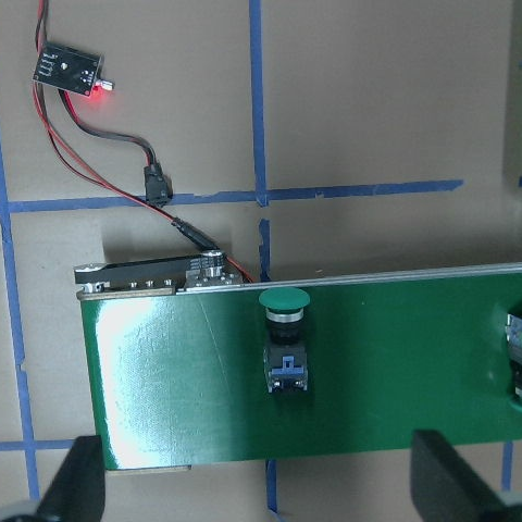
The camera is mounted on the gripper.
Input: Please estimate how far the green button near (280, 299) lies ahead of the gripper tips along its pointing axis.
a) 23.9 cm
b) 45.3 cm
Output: a) 23.9 cm
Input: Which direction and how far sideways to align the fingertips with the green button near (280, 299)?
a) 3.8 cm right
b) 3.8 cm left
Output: a) 3.8 cm right
